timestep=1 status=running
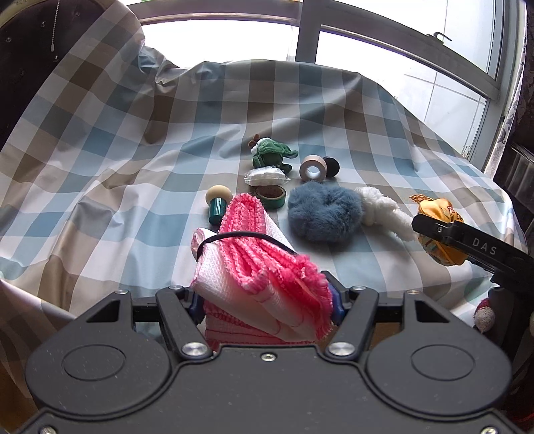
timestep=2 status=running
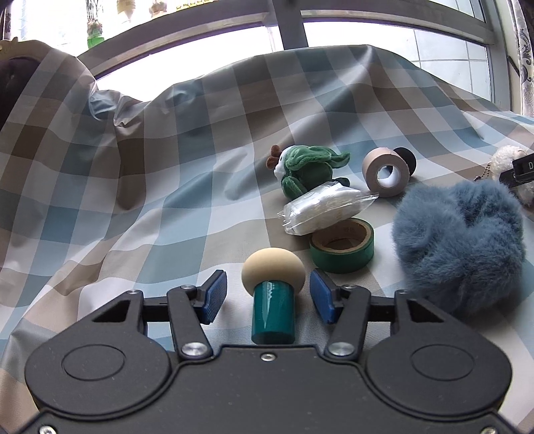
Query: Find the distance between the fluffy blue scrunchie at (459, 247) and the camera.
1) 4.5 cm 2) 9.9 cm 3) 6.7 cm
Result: 2
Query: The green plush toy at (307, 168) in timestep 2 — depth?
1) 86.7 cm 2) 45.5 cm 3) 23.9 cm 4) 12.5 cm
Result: 3
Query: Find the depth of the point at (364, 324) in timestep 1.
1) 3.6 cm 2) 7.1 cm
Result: 2
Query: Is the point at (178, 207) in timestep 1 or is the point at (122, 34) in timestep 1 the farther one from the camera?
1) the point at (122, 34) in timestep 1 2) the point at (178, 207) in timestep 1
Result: 1
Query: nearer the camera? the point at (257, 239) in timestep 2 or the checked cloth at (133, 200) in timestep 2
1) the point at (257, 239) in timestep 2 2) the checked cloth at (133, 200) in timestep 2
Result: 1
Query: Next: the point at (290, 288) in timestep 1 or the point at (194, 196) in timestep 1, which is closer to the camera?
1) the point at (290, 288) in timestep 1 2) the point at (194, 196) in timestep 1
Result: 1
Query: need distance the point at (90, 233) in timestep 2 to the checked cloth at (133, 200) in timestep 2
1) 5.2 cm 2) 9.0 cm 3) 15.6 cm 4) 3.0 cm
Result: 2
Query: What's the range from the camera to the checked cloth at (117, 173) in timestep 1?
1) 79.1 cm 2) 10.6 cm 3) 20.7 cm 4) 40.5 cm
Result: 4
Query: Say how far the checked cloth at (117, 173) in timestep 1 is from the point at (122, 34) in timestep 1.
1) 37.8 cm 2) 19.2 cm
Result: 1
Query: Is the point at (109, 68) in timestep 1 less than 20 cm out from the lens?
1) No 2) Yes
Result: 1
